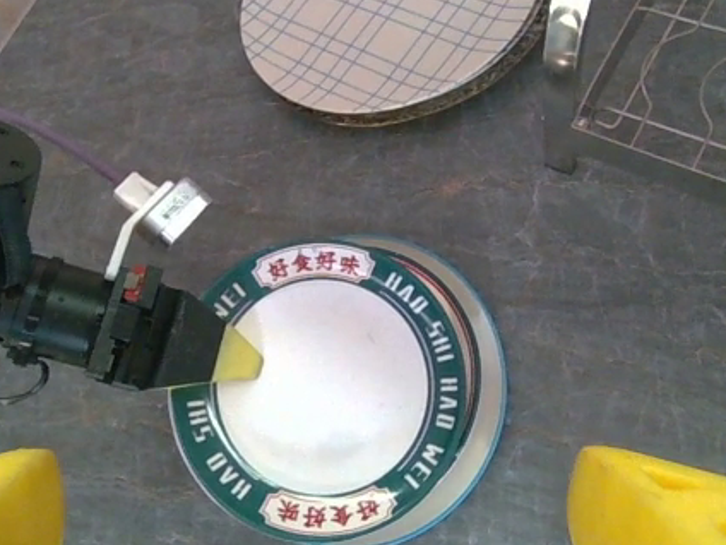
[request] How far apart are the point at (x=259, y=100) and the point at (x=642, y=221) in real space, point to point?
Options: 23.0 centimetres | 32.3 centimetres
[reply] 32.3 centimetres
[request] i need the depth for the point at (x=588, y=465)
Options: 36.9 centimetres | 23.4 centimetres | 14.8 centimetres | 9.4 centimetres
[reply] 9.4 centimetres
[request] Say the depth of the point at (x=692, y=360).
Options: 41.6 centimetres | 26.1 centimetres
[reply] 41.6 centimetres
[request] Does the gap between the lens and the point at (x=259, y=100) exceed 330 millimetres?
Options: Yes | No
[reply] Yes
